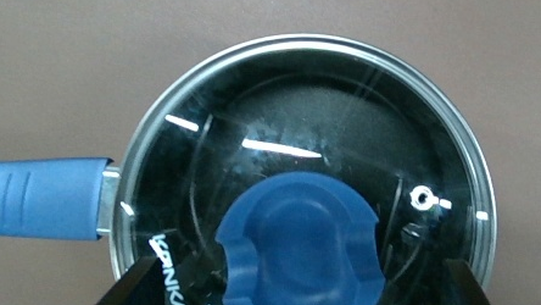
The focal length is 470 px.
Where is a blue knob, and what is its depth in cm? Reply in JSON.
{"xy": [301, 262], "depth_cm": 16.4}
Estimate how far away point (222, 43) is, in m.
0.293
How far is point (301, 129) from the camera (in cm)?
25.6
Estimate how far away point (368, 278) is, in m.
0.163
